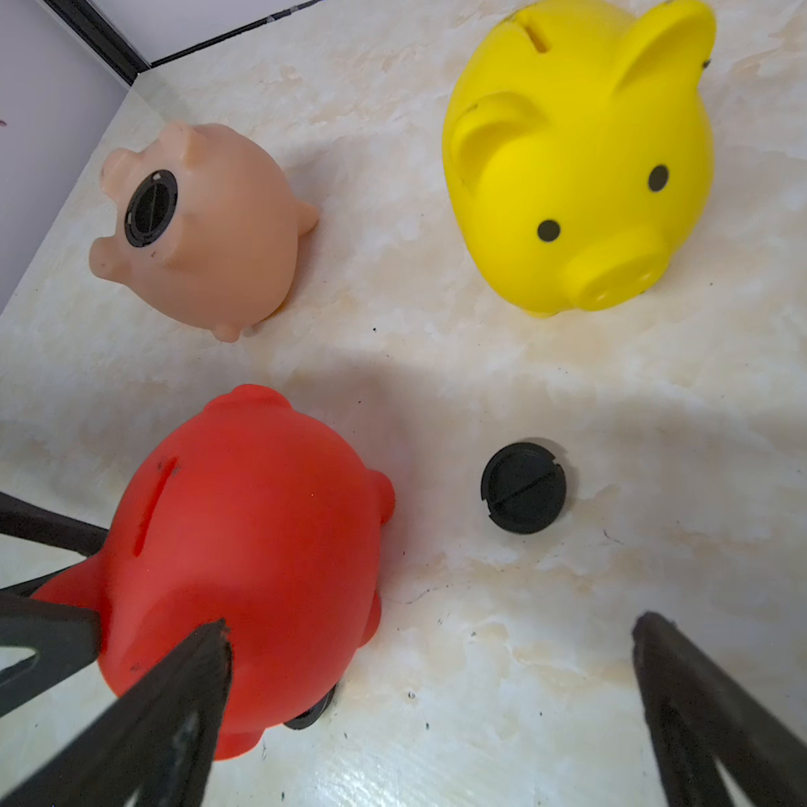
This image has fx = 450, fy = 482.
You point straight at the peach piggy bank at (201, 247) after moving twelve centimetres left and four centimetres up.
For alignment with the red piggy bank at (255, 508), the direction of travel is left.
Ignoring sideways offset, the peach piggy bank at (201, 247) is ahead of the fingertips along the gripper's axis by eighteen centimetres.
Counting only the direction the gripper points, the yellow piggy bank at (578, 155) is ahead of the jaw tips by ten centimetres.
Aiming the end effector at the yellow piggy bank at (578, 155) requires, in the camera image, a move up.
